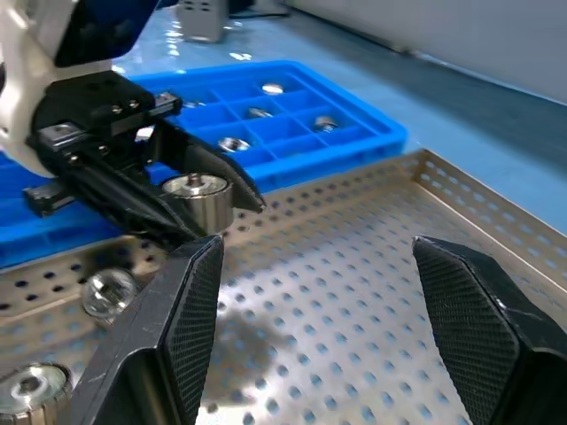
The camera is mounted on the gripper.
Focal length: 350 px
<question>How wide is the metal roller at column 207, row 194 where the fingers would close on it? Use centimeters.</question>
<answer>3.3 cm</answer>
